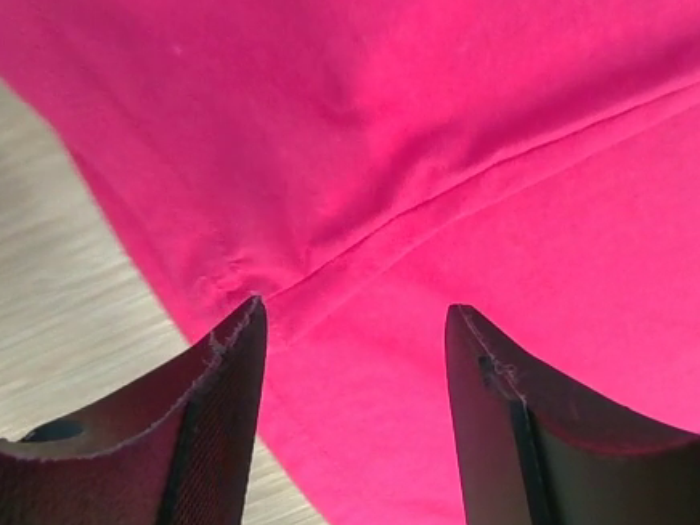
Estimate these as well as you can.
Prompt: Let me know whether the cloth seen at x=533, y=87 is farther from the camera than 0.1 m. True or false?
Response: True

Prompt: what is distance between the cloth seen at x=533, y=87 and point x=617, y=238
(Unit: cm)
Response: Around 6.8 cm

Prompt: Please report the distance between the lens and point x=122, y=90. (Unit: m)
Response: Around 0.173 m

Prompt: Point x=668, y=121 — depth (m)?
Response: Around 0.198 m

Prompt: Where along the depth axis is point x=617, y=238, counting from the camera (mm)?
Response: Around 220 mm

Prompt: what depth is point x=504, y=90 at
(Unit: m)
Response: Around 0.186 m

